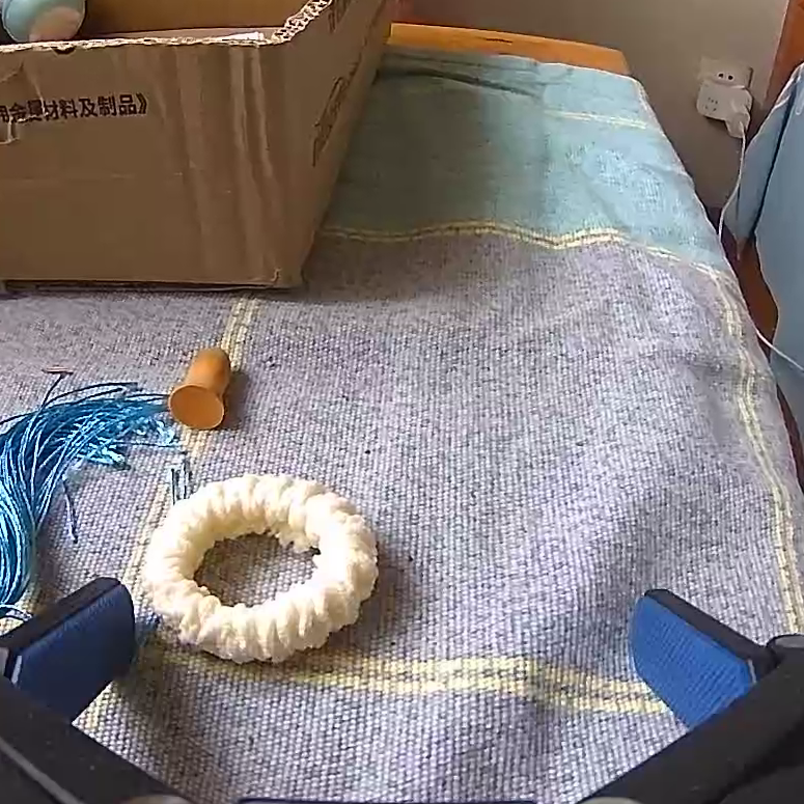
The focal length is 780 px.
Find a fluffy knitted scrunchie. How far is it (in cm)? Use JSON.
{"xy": [299, 514], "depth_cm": 15.7}
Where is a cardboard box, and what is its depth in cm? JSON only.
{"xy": [172, 143], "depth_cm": 18.5}
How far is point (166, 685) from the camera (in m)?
0.140
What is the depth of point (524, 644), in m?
0.145
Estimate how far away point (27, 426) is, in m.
0.179
